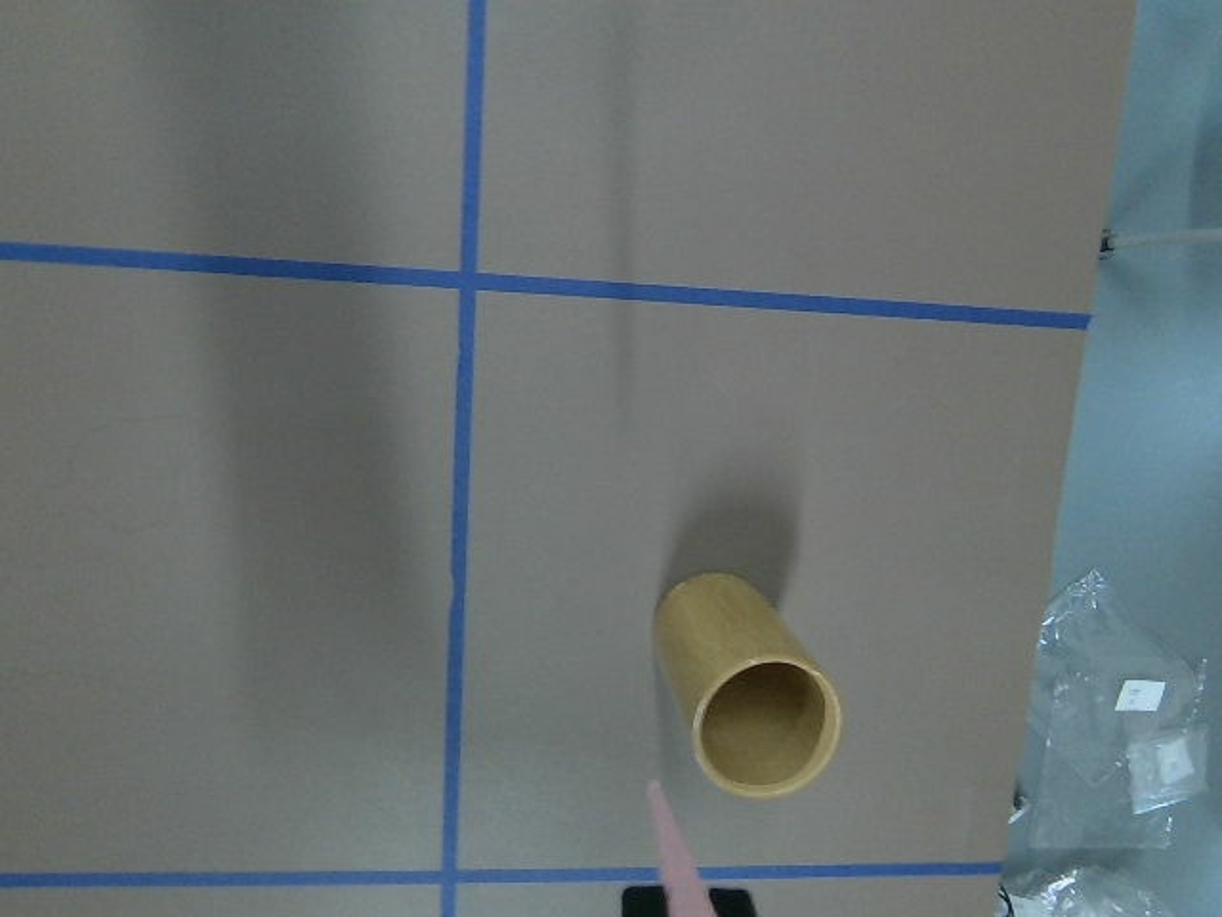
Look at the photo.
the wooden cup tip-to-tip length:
140 millimeters
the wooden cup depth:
543 millimeters
